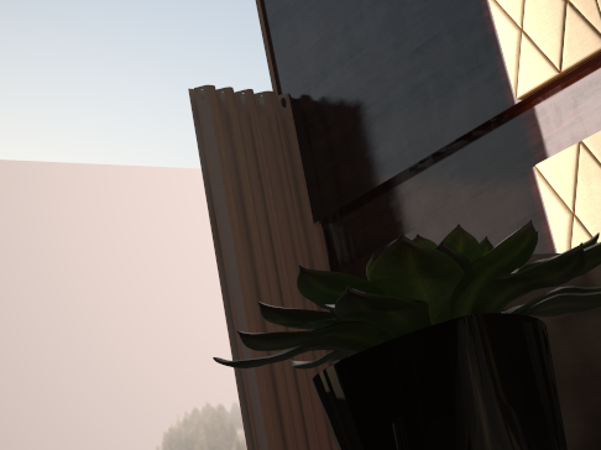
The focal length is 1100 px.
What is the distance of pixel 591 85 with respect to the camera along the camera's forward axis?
16.0 ft

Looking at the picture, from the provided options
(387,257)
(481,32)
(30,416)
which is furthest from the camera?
(30,416)

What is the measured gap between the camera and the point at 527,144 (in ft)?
17.0

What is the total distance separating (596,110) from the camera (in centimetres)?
485

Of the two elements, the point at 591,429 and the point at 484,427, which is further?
the point at 591,429

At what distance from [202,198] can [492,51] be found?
2.41 meters

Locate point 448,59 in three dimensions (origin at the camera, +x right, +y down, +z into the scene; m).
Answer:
(0.76, -0.85, 5.55)

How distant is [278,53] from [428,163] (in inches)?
59.5

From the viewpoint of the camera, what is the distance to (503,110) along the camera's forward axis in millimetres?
5232

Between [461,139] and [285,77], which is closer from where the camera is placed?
[461,139]

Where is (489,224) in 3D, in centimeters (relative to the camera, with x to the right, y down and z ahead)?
(92, 0, 531)

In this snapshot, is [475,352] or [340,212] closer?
[475,352]

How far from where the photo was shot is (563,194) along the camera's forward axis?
488 cm

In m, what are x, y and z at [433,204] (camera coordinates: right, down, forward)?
(0.70, -0.11, 5.74)

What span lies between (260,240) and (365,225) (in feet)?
1.98

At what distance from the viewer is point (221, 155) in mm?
6273

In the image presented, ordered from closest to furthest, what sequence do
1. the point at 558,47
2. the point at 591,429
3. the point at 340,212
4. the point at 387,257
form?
the point at 387,257
the point at 591,429
the point at 558,47
the point at 340,212

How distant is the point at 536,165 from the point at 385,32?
4.52ft

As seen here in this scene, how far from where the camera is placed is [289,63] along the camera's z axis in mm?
6708

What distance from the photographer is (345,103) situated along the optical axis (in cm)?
625

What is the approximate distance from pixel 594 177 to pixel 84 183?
124 inches

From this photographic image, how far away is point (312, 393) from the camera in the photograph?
6.12 m

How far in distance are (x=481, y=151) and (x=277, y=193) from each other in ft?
4.77
